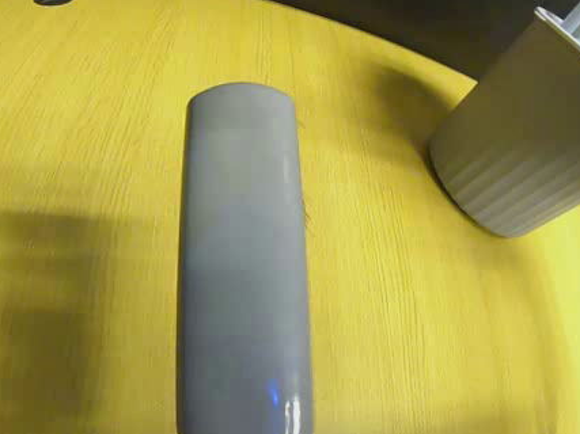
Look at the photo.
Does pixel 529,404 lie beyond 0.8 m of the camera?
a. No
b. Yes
a

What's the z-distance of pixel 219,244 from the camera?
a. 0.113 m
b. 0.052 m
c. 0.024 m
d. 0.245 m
a

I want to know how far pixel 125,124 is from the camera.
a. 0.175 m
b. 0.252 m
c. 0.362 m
c

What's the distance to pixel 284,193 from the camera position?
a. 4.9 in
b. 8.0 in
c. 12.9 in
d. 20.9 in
a

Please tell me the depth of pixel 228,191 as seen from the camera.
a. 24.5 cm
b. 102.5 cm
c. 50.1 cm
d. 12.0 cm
d

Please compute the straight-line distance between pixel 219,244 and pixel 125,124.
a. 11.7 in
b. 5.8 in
a

